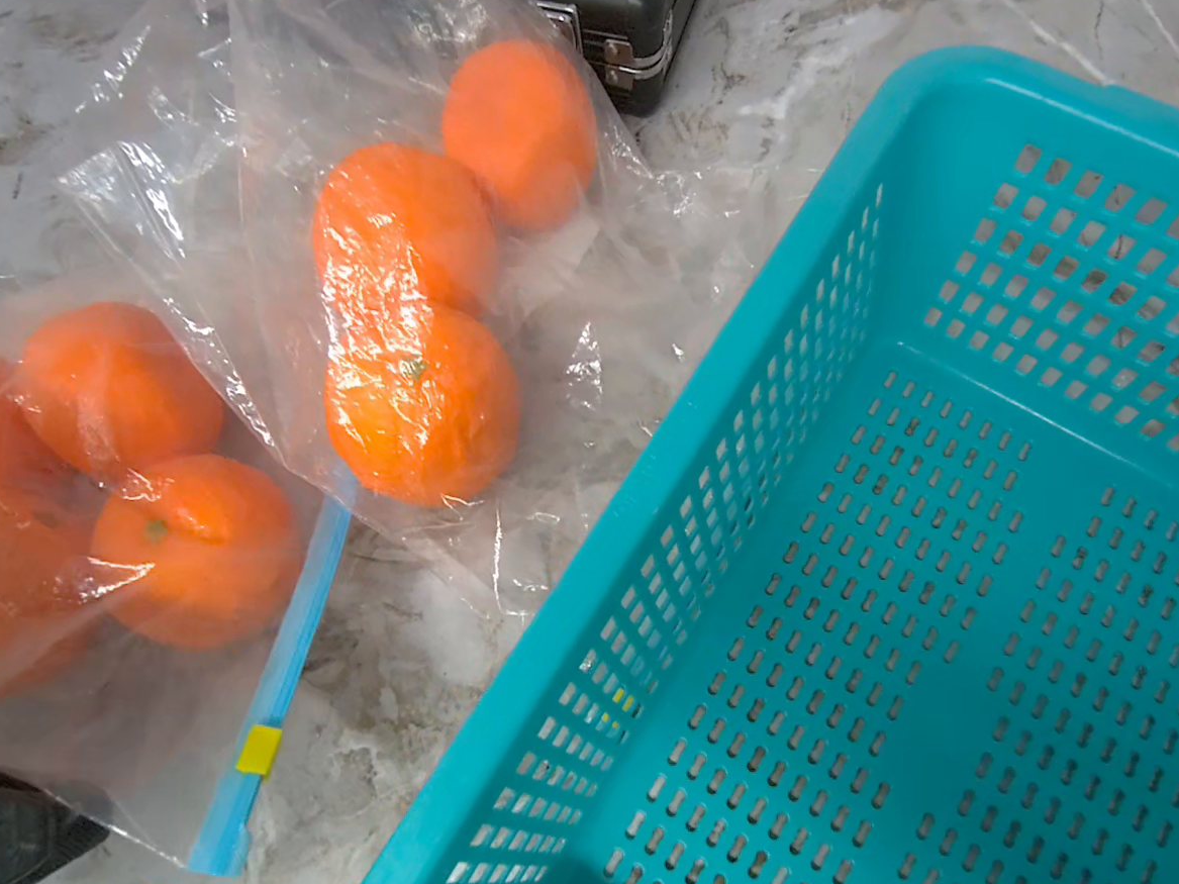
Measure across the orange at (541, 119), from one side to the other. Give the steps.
Real size ≈ 6.4 cm
Opposite edges: (474, 174), (584, 84)
Size in the image = √((584 - 474)² + (174 - 84)²) = 142 px
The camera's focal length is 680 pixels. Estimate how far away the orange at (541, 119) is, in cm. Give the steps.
Distance from the camera = focal length × real size / size in the image = 680 × 6.4 / 142 = 30.6 cm
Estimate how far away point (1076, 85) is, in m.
0.219
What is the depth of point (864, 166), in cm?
21.7
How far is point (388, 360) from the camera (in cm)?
24.7
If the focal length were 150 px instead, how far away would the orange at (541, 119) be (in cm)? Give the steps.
Distance from the camera = focal length × real size / size in the image = 150 × 6.4 / 142 = 6.8 cm
